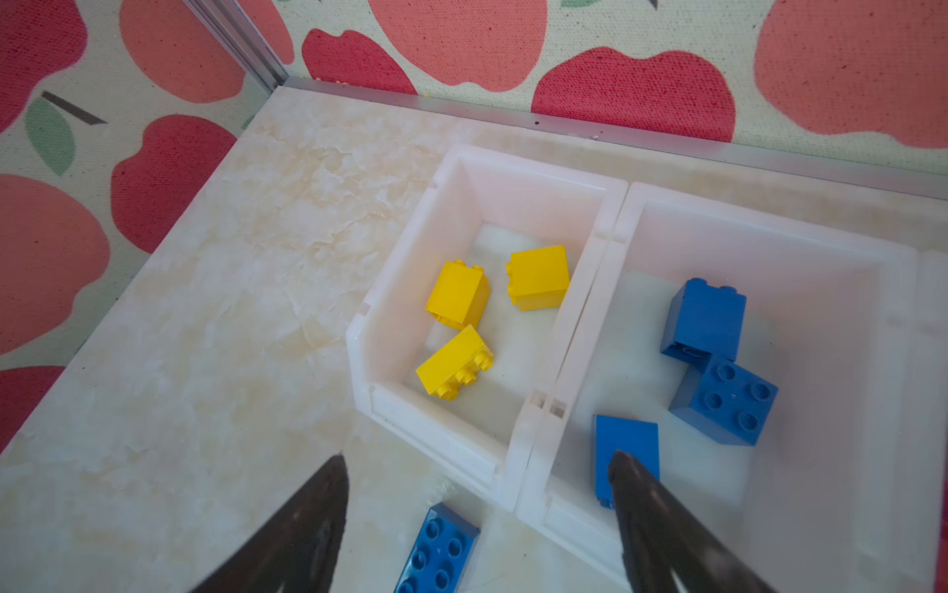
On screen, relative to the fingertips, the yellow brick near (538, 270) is higher.
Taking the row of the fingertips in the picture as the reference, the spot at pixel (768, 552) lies below it.
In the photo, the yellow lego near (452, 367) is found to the left of the gripper.
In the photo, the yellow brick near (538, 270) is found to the right of the gripper.
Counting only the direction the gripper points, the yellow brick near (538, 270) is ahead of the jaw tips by 148 millimetres.
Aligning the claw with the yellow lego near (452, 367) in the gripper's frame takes 15 millimetres left and 58 millimetres down.
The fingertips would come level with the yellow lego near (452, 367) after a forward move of 112 millimetres.
